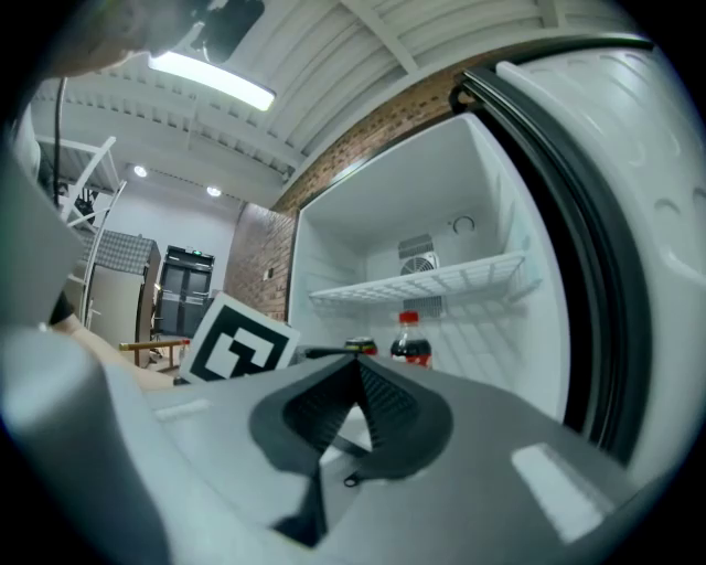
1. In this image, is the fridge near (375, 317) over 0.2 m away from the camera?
Yes.
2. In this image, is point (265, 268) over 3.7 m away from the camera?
No.
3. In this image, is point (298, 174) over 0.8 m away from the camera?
Yes.
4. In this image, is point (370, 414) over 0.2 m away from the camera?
No.
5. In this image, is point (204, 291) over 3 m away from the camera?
Yes.
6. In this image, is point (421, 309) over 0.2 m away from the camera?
Yes.
